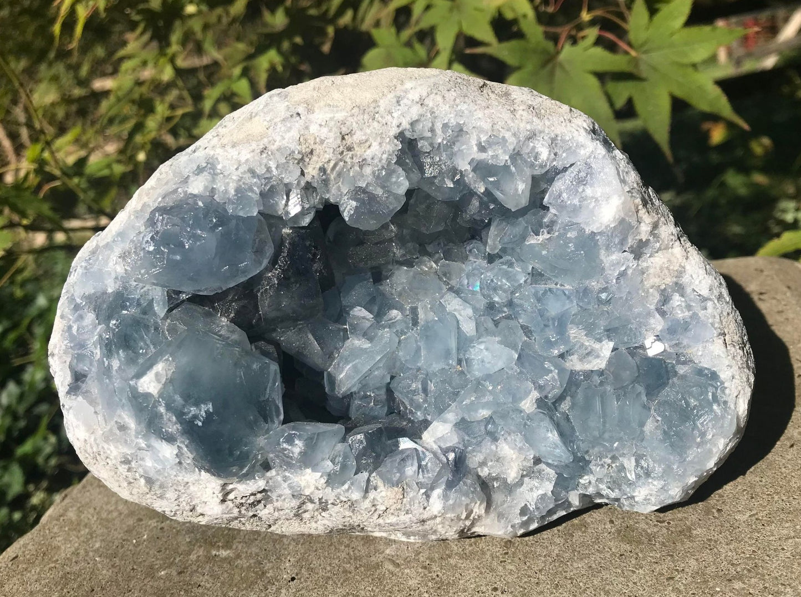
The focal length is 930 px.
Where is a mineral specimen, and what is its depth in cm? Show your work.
Position in the image: (396, 319)
Opposite edges: (55, 323), (743, 328)
Size in the image = sqrt((743 - 55)^2 + (328 - 323)^2) = 688 px
Real size: about 19.5 cm
Distance from the camera = focal length * real size / size in the image = 930 * 19.5 / 688 = 26.4 cm
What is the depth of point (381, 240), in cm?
27.7
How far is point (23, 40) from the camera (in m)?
0.40
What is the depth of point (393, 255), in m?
0.28
